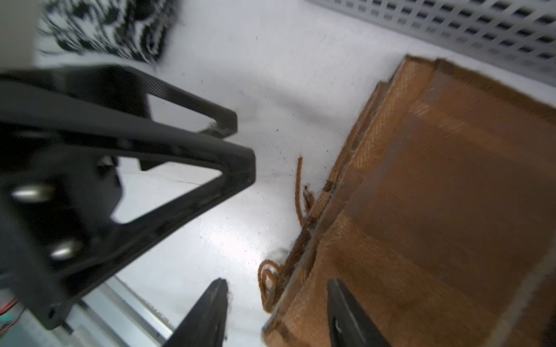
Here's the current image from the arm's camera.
**Question:** Let me know the depth of the point at (194, 104). (Unit: inches)
**Answer:** 5.4 inches.

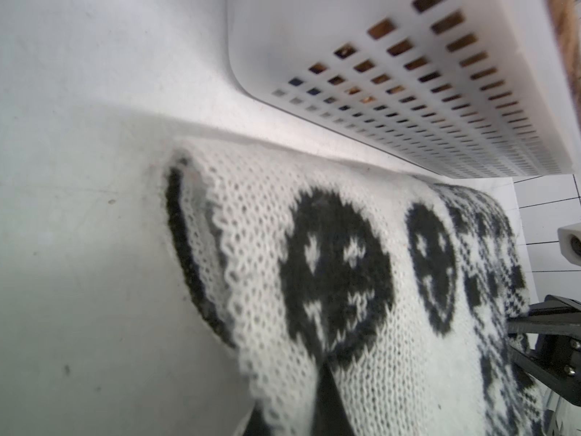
**Question:** Let me know the depth of the point at (292, 24). (Unit: inches)
**Answer:** 3.1 inches.

